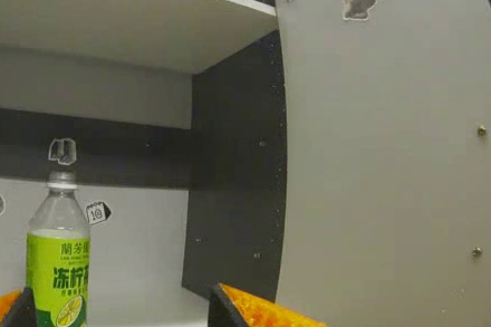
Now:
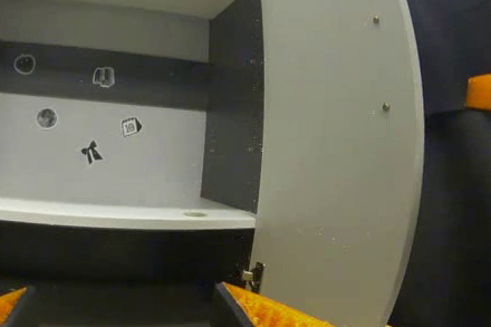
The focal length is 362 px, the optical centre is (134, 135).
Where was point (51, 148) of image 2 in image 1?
out of view
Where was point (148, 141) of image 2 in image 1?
[119, 231]
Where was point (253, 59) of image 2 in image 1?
[266, 141]
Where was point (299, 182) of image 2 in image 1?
[334, 319]
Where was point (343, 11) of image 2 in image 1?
[426, 105]
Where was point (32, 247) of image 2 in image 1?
out of view
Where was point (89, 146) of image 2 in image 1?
hidden
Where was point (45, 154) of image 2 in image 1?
out of view
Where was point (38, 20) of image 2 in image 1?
out of view
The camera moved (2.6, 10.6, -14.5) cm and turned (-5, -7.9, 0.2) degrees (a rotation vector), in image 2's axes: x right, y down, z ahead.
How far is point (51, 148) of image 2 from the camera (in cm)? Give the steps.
Match in image 1: out of view, so can't triangulate
Estimated depth ≈ 65.7 cm
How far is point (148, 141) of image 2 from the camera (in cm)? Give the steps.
Match in image 1: (119, 231)
Lens distortion: too large to triangulate
Estimated depth ≈ 69.4 cm
